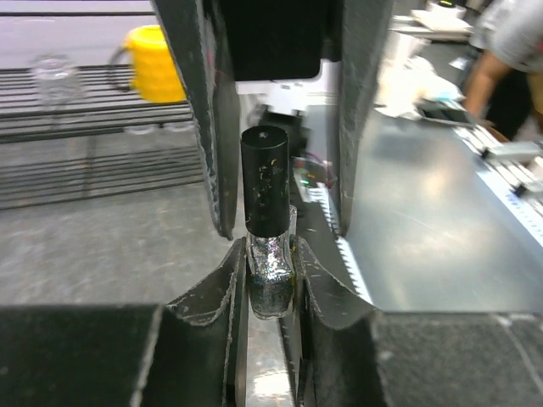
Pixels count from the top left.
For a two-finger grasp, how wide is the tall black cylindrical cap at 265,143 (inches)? 0.5
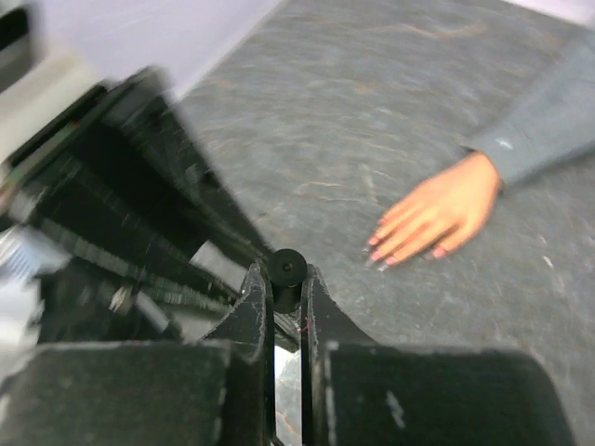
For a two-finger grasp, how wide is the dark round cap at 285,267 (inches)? 0.6
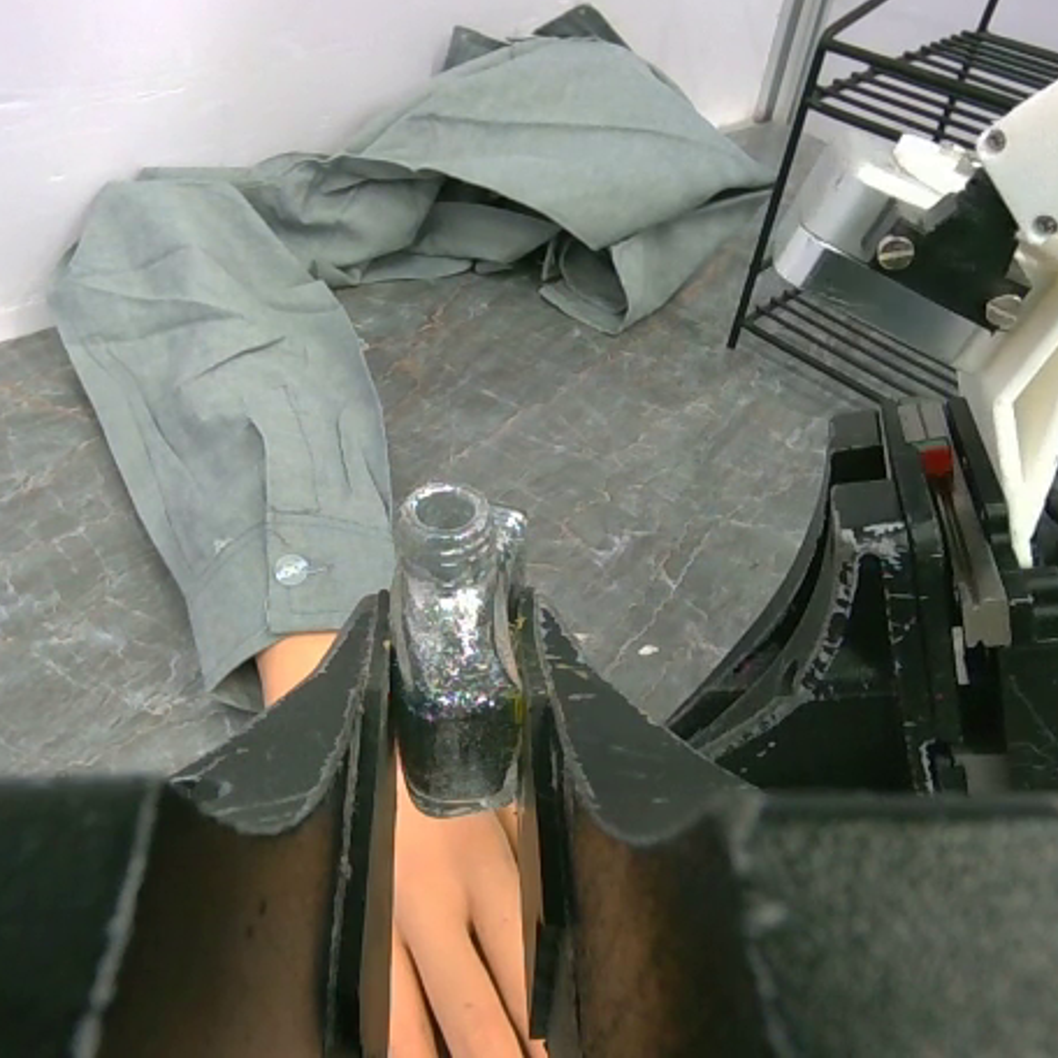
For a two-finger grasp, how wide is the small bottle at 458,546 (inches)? 0.6
